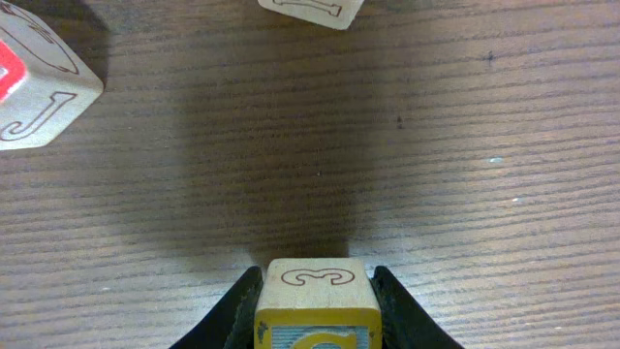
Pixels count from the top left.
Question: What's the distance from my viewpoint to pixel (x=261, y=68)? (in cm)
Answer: around 10.2 cm

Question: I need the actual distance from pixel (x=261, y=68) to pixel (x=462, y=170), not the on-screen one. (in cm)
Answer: around 7.9 cm

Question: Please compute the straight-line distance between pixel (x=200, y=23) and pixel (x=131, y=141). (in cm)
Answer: around 4.4 cm

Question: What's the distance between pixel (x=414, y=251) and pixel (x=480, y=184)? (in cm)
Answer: around 3.4 cm

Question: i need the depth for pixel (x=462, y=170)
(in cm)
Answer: around 11.3 cm

